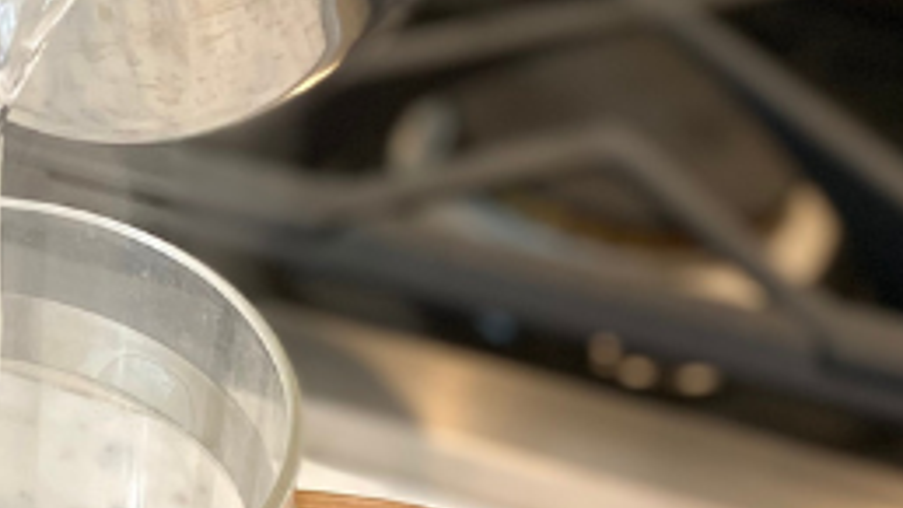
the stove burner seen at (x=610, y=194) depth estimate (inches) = 33.7
